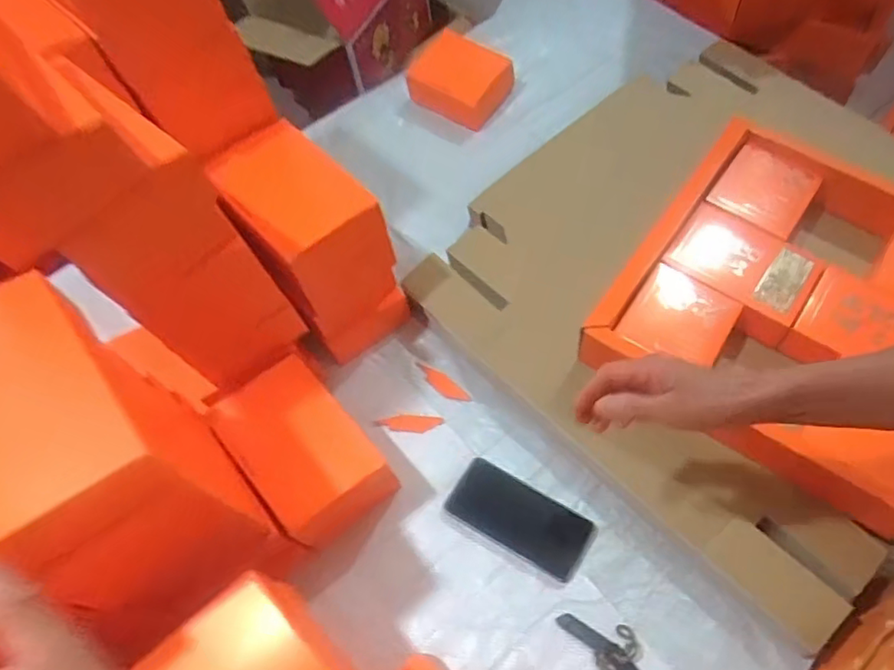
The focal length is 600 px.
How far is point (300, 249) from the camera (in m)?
0.634
